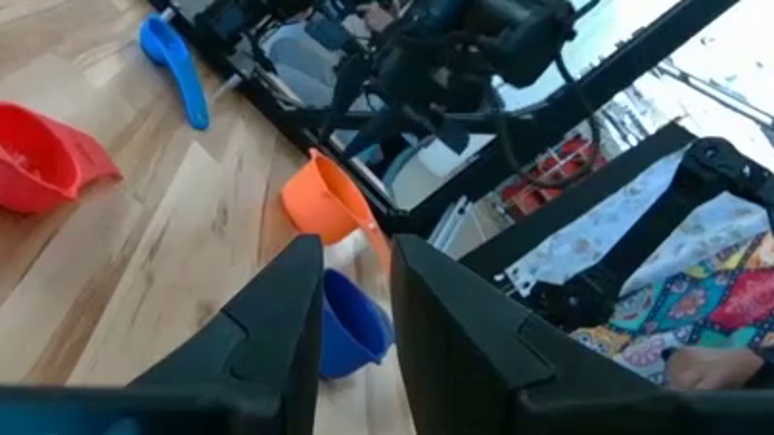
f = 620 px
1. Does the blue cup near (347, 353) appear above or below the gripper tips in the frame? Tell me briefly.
The blue cup near (347, 353) appears below the gripper tips in the frame.
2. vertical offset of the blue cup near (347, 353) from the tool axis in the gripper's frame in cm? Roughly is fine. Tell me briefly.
Just 22cm down.
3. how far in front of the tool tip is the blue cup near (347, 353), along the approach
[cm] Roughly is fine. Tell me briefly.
Looks like 26cm.
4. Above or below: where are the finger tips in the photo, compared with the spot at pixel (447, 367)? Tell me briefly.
The finger tips appear above the spot at pixel (447, 367) in the photo.
